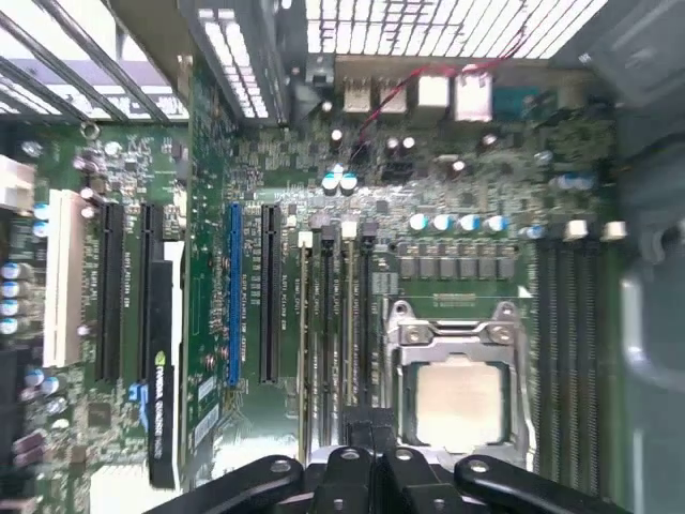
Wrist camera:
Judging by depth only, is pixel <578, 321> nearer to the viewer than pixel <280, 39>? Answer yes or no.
no

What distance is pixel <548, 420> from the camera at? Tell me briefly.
Pixel <548, 420> sits about 22.0 cm away.

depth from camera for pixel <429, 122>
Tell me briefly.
Roughly 21.9 cm from the viewpoint.

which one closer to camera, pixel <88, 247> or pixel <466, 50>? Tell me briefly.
Pixel <466, 50> sits closer.

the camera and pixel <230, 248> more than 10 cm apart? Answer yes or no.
yes

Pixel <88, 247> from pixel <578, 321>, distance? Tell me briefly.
Looks like 25.9 cm.

